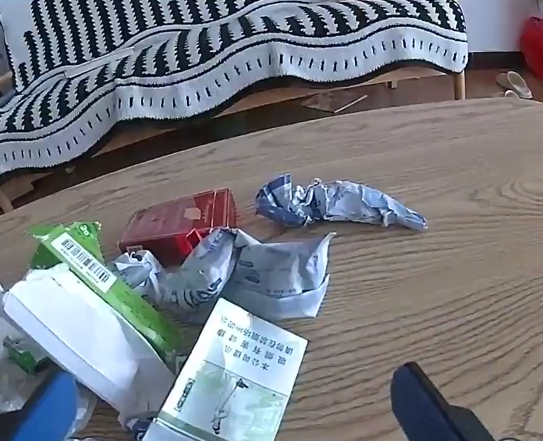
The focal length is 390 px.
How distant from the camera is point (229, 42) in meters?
0.960

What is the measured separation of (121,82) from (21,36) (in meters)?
0.836

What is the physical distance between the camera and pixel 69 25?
126.9 centimetres

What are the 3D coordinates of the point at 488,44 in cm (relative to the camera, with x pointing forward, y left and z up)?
(173.8, -121.6, 100.9)

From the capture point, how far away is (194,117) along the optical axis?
3.365 ft

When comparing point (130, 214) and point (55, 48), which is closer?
point (130, 214)

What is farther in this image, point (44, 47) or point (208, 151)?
point (44, 47)

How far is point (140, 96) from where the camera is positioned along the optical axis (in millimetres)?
959

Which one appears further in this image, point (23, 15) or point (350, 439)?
point (23, 15)

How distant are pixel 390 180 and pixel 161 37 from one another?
121.2cm

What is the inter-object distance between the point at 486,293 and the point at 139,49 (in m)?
1.219

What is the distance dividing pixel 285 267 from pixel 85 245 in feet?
0.397

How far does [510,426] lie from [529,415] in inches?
0.55

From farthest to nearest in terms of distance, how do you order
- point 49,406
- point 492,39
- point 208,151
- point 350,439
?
point 492,39
point 208,151
point 350,439
point 49,406

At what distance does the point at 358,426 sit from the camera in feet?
0.562

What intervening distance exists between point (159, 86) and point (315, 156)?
0.727 meters

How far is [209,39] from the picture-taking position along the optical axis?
39.03 inches

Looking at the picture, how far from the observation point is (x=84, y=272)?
191mm

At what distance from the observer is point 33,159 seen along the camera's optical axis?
99.4cm

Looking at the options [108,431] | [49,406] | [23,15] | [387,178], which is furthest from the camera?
[23,15]

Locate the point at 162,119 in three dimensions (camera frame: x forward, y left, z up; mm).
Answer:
(1003, 293, 283)

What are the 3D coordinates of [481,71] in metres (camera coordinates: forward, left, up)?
(1.791, -1.166, 0.850)

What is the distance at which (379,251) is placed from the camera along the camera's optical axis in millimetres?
267
